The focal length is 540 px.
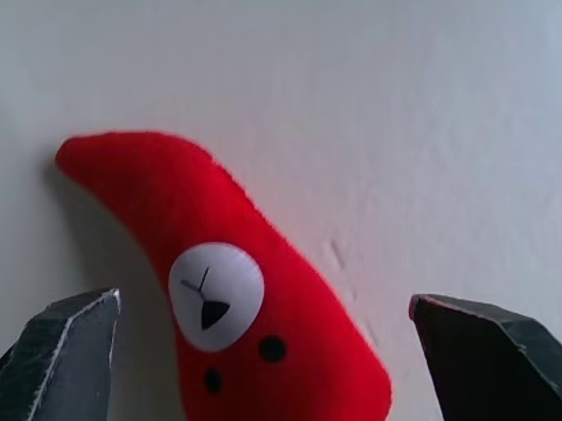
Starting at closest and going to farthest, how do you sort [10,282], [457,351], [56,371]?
[56,371] → [457,351] → [10,282]

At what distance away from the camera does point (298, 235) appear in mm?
148

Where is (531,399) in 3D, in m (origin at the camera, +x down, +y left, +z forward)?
(0.024, -0.032, 0.070)

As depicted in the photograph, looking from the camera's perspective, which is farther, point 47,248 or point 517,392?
point 47,248

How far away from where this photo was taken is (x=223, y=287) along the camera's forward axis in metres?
0.12

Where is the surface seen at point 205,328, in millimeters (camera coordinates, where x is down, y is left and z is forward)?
(26, 17, 116)

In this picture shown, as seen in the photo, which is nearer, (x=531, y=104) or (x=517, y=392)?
(x=517, y=392)

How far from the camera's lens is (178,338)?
0.12 metres

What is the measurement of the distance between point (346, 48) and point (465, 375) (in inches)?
4.12

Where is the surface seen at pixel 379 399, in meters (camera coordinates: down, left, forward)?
(0.040, -0.021, 0.113)

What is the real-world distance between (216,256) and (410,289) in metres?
0.06

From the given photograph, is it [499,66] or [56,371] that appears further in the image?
[499,66]

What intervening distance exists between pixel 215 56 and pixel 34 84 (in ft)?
0.18

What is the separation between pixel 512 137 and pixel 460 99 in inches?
0.70

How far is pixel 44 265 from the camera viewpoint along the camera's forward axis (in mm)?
143

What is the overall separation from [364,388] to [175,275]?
0.158 ft

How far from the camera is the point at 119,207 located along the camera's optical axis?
0.14 m

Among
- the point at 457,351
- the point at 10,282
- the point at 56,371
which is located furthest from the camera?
the point at 10,282

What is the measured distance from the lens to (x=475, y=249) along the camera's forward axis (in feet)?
0.50

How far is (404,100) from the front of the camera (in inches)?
6.26

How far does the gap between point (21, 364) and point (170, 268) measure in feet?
0.20

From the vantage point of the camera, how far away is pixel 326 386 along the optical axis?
108 millimetres

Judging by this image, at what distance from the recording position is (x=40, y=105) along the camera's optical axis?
0.15m
